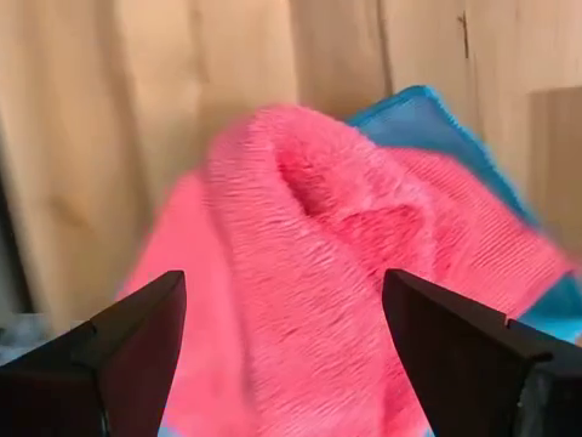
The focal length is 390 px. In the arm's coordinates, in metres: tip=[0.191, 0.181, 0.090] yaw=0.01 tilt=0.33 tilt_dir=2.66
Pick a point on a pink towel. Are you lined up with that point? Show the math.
Pink towel: pixel (342, 244)
Going straight down, the gripper lands at: (312, 245)
Error right in the image ≈ 0.011 m
Error up in the image ≈ 0.000 m
Image right, in the arm's axes = (cos(yaw), sin(yaw)) = (cos(0.01), sin(0.01)) = (1.000, 0.010)
Image up, in the arm's axes = (-sin(yaw), cos(yaw)) = (-0.010, 1.000)
Move = error right · image right + error up · image up = 0.011 · (1.000, 0.010) + 0.000 · (-0.010, 1.000) = (0.011, 0.000) m
New position = tip + move = (0.191, 0.181) + (0.011, 0.000) = (0.202, 0.181) m
Distance to move = √(0.011² + 0.000²) = 0.011 m
Lined up (within 0.02 m)? 0.011 < 0.02, so yes
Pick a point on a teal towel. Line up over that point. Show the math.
Teal towel: pixel (427, 102)
Going straight down, the gripper lands at: (312, 245)
Error right in the image ≈ 0.042 m
Error up in the image ≈ 0.055 m
Image right, in the arm's axes = (cos(yaw), sin(yaw)) = (cos(0.01), sin(0.01)) = (1.000, 0.010)
Image up, in the arm's axes = (-sin(yaw), cos(yaw)) = (-0.010, 1.000)
Move = error right · image right + error up · image up = 0.042 · (1.000, 0.010) + 0.055 · (-0.010, 1.000) = (0.041, 0.055) m
New position = tip + move = (0.191, 0.181) + (0.041, 0.055) = (0.232, 0.236) m
Distance to move = √(0.041² + 0.055²) = 0.069 m
Lined up before the move (within 0.02 m)? 0.069 ≥ 0.02, so no
